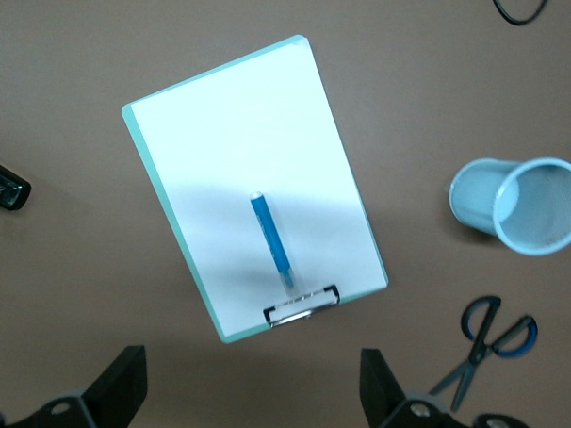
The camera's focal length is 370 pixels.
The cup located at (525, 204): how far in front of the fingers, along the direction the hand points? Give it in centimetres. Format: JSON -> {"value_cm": 24.6}
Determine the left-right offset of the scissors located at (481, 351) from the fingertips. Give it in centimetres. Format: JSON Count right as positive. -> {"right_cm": 26.6}
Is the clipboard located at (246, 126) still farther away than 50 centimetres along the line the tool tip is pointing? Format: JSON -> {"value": false}
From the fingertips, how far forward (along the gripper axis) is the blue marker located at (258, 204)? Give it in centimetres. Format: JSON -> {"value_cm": 26.2}
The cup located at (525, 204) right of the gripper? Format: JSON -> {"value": true}
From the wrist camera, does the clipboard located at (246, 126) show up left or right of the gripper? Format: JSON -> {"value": "left"}
